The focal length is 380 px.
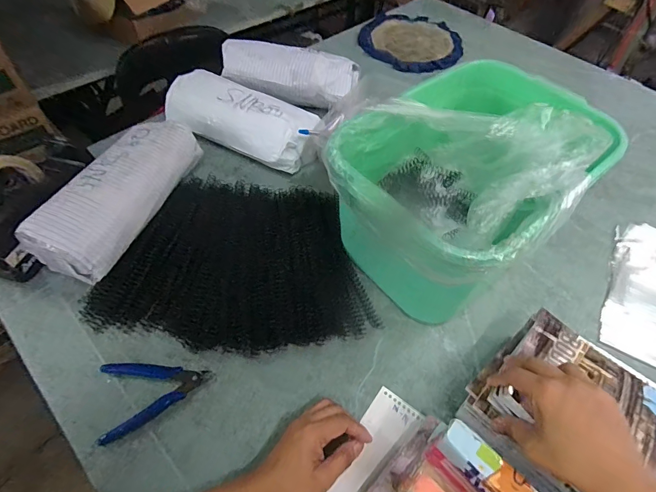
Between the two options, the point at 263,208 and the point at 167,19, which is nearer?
the point at 263,208

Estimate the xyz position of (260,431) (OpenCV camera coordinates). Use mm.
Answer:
(-76, 211, 433)

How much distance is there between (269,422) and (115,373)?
203mm

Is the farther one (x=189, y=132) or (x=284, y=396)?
(x=189, y=132)

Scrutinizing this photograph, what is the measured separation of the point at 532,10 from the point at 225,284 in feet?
7.26

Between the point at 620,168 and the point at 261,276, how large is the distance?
702 millimetres

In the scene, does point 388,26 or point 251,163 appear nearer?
point 251,163

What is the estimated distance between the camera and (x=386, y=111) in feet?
1.54

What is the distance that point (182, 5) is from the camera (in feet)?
4.20

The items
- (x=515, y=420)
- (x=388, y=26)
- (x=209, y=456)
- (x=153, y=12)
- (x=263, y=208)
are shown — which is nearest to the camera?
(x=515, y=420)

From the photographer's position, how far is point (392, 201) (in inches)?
14.60

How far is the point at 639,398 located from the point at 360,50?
0.90 metres

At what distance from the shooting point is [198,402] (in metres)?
0.45

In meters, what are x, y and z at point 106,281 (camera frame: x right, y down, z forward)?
(-0.302, 0.049, 0.536)

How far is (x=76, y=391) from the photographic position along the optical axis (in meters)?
0.47

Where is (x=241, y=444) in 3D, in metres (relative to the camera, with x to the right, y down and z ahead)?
(-0.095, 0.221, 0.425)

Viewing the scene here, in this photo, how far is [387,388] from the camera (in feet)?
1.48

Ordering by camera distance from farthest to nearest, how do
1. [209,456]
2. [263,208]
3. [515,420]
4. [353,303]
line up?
1. [263,208]
2. [353,303]
3. [209,456]
4. [515,420]

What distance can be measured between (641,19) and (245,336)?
75.65 inches

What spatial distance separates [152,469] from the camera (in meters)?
0.41

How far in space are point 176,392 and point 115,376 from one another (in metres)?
0.08

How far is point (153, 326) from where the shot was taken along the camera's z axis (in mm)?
507

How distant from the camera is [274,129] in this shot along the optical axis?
2.048ft
